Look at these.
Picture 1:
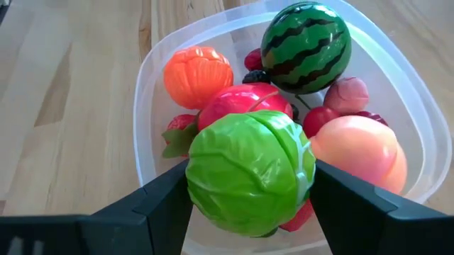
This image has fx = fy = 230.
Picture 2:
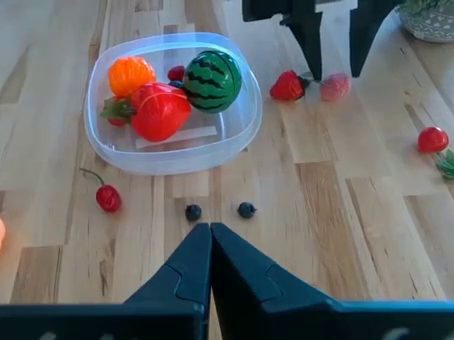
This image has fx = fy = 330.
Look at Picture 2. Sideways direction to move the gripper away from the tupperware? right
